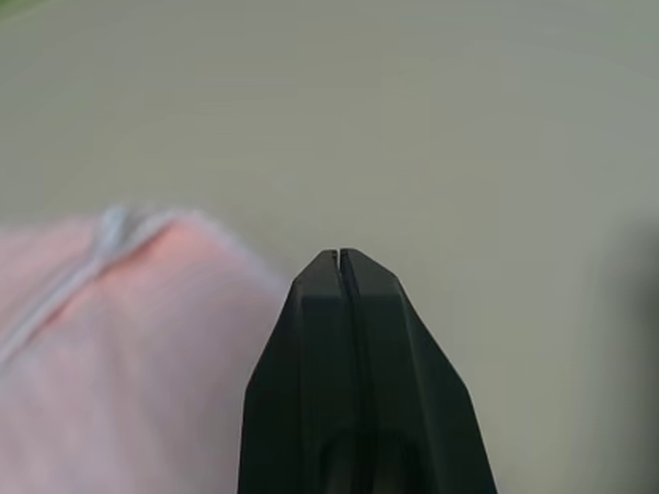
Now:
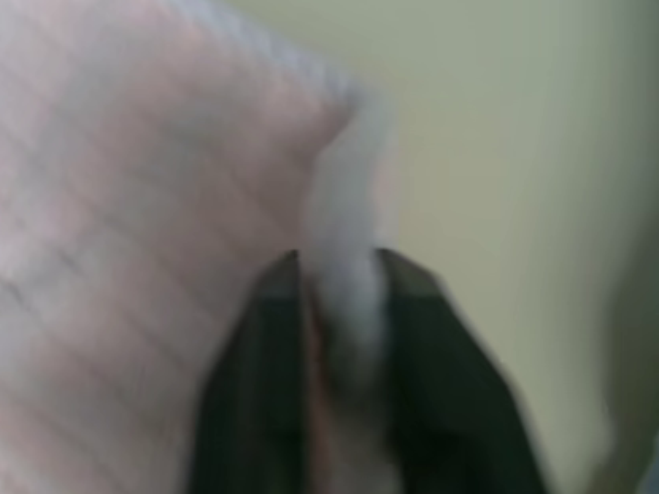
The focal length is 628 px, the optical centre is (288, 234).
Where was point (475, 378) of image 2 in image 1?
on the gripper
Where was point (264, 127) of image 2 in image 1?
hidden
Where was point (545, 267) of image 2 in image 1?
out of view
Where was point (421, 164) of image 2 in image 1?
hidden
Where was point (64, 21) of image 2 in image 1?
[229, 320]
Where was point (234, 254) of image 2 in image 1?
out of view
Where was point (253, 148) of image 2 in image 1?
hidden
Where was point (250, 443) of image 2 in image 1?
on the gripper
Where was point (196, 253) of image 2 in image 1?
out of view
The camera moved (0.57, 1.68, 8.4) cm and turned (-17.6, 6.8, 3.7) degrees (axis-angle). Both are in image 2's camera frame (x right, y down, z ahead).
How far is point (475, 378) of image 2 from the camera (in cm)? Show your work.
Match in image 1: it moves with the camera, so can't triangulate
Depth ≈ 8.7 cm
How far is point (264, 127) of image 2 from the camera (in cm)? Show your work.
Match in image 1: hidden, so can't triangulate
Depth ≈ 15.2 cm
